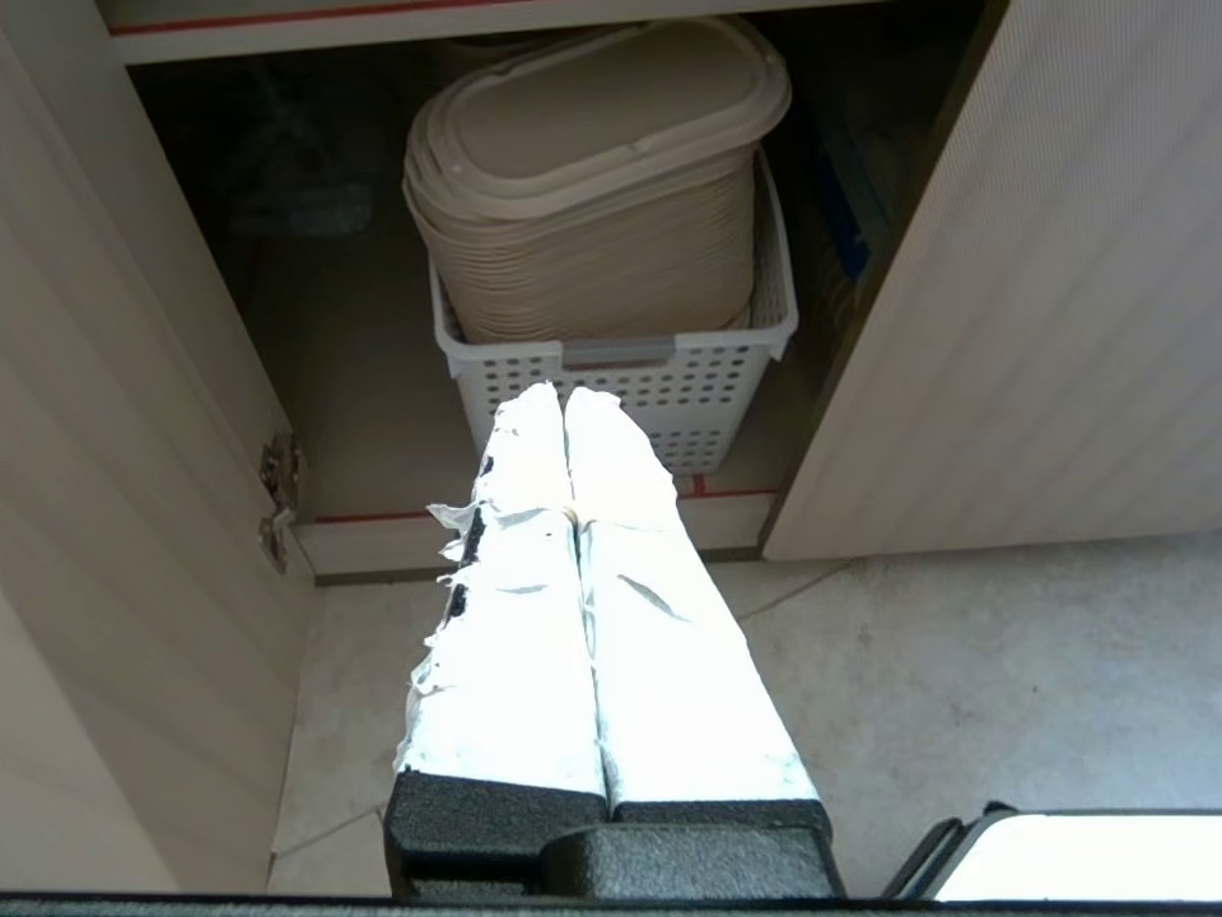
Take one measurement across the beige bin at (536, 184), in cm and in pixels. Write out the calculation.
Physical size ≈ 22.9 cm
Endpoints: (405, 191), (752, 173)
Size in the image = sqrt((752 - 405)^2 + (191 - 173)^2) = 347 px
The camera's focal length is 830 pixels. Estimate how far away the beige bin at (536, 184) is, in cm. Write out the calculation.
Depth = focal length * physical size / size in the image = 830 * 22.9 / 347 = 54.8 cm
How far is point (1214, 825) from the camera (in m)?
0.436
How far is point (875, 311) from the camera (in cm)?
46.2
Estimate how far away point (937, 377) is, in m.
0.517
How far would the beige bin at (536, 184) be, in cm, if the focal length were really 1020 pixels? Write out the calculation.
Depth = focal length * physical size / size in the image = 1020 * 22.9 / 347 = 67.3 cm
